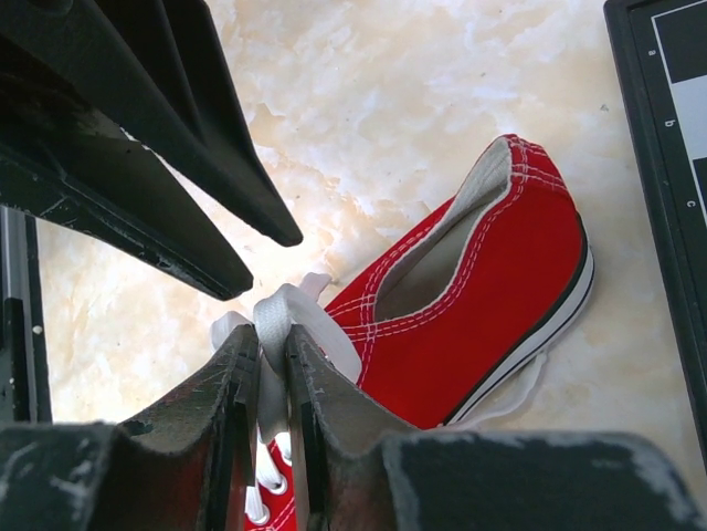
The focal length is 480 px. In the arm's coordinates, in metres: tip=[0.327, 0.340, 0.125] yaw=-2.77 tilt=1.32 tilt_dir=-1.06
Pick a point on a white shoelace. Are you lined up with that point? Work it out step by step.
White shoelace: pixel (287, 309)
Spot straight below the gripper: (380, 387)
Offset right in the picture ≈ 0.011 m (measured in the arm's xy plane; from this camera angle, the point appears left of the landing spot)
Offset up in the picture ≈ 0.004 m
Picture right, in the arm's axes = (cos(yaw), sin(yaw)) = (cos(-2.77), sin(-2.77)) = (-0.932, -0.363)
Picture up, in the arm's axes = (-sin(yaw), cos(yaw)) = (0.363, -0.932)
Move = offset right · picture right + offset up · picture up = 0.011 · (-0.932, -0.363) + 0.004 · (0.363, -0.932) = (-0.009, -0.008) m
Target = tip + move = (0.327, 0.340) + (-0.009, -0.008) = (0.318, 0.332) m
Length of the move = √((-0.009)² + (-0.008)²) = 0.012 m
Lined up (within 0.02 m)? 0.012 < 0.02, so yes
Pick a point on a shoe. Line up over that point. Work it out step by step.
Shoe: pixel (456, 310)
Spot straight below the gripper: (380, 387)
Offset right in the picture ≈ 0.049 m
Offset up in the picture ≈ 0.014 m
Picture right, in the arm's axes = (cos(yaw), sin(yaw)) = (cos(-2.77), sin(-2.77)) = (-0.932, -0.363)
Picture up, in the arm's axes = (-sin(yaw), cos(yaw)) = (0.363, -0.932)
Move = offset right · picture right + offset up · picture up = 0.049 · (-0.932, -0.363) + 0.014 · (0.363, -0.932) = (-0.041, -0.031) m
Target = tip + move = (0.327, 0.340) + (-0.041, -0.031) = (0.286, 0.309) m
Length of the move = √((-0.041)² + (-0.031)²) = 0.051 m
Lined up to begin with (within 0.02 m)? 0.051 ≥ 0.02, so no
